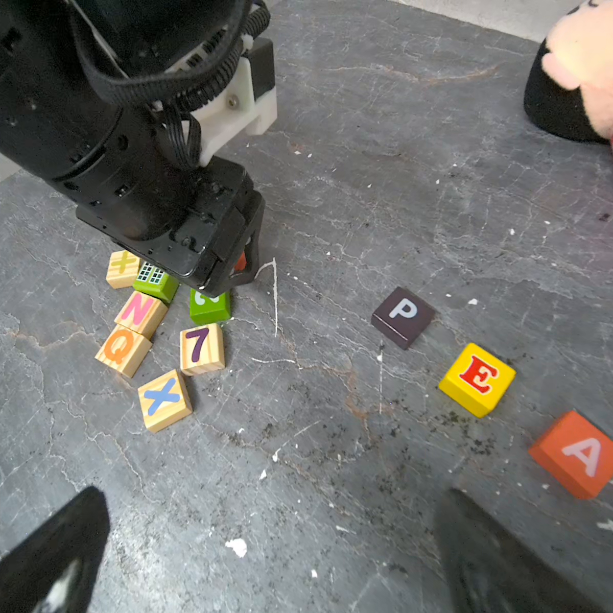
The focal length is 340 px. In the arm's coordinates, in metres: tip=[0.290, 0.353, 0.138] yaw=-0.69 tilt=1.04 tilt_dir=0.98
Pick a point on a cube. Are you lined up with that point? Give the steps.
Cube: at (579, 453)
Where the gripper would land if it went straight down: (311, 522)
Offset right in the picture ≈ 0.144 m
Offset up in the picture ≈ 0.030 m
Picture right, in the arm's axes = (cos(yaw), sin(yaw)) = (cos(-0.69), sin(-0.69)) = (0.771, -0.637)
Picture up, in the arm's axes = (-sin(yaw), cos(yaw)) = (0.637, 0.771)
Move = offset right × picture right + offset up × picture up = 0.144 × (0.771, -0.637) + 0.030 × (0.637, 0.771) = (0.130, -0.069) m
Target = tip + move = (0.290, 0.353) + (0.130, -0.069) = (0.420, 0.284) m
Distance to move = √(0.130² + (-0.069)²) = 0.147 m
Lined up (within 0.02 m)? 0.147 ≥ 0.02, so no
